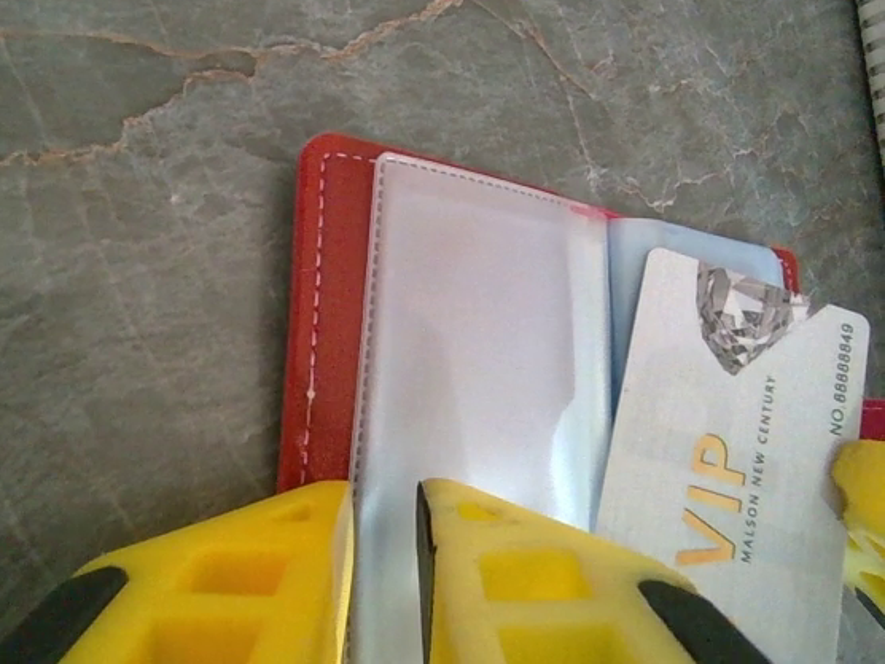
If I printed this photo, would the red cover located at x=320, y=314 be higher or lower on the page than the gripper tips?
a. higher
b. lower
a.
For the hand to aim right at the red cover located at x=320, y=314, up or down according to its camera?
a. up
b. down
a.
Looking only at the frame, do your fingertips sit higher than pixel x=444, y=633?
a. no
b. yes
b.
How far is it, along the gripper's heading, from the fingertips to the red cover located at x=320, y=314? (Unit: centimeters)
1.3 centimetres
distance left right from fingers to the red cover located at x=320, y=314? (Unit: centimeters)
left: 0.8 centimetres
